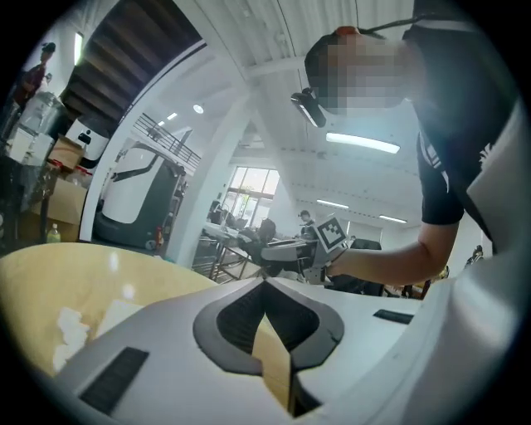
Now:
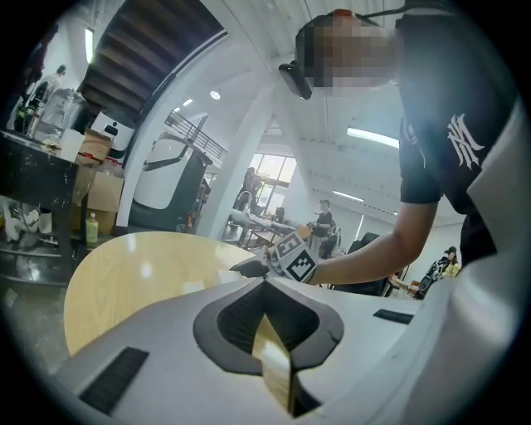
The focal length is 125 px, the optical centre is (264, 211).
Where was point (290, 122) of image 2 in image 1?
[269, 131]
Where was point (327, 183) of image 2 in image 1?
[311, 192]
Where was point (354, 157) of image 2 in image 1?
[336, 164]
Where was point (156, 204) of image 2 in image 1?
[123, 218]
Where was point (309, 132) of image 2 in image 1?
[289, 141]
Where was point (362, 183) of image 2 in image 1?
[345, 190]
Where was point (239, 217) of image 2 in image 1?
[213, 232]
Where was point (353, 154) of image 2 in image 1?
[334, 161]
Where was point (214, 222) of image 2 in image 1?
[184, 237]
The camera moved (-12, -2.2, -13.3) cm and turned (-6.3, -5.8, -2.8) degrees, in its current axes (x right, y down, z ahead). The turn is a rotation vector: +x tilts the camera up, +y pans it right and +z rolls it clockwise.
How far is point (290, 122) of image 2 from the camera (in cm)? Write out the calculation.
Match in image 1: (269, 131)
Lens distortion: too large to triangulate
Estimated depth ≈ 203.9 cm
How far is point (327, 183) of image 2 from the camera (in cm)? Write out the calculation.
Match in image 1: (311, 192)
Lens distortion: small
Without the rotation = (311, 192) rotated by (6.3, 5.8, 2.8) degrees = (329, 179)
Disparity in y = 179 - 183 = -4 px, too small to triangulate
Estimated depth ≈ 445.0 cm
